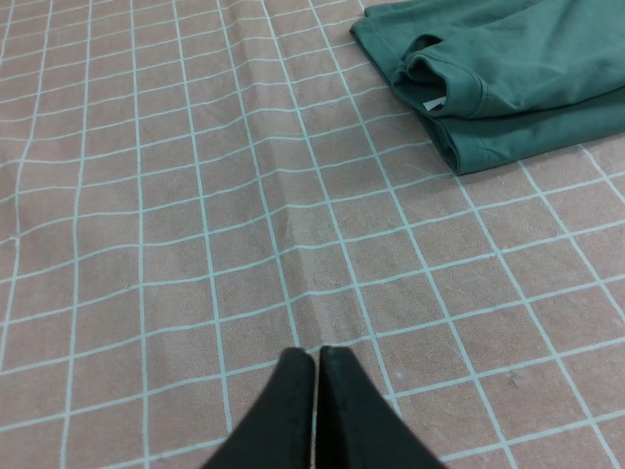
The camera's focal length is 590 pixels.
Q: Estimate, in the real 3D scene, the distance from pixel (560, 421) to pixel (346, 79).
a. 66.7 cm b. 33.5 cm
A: b
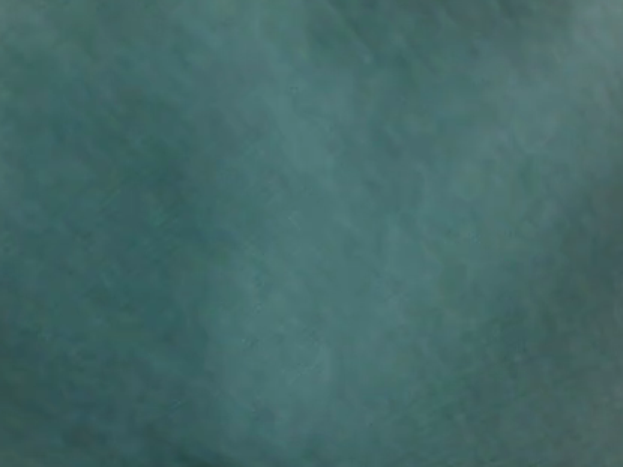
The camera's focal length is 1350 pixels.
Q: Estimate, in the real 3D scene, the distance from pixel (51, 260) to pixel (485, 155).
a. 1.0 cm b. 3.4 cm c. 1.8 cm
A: b
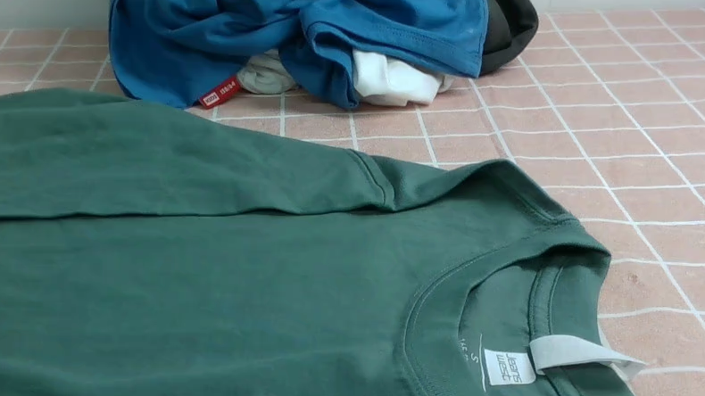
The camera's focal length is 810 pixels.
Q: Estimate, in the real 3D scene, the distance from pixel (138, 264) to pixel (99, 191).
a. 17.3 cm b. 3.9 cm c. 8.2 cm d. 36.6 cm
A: c
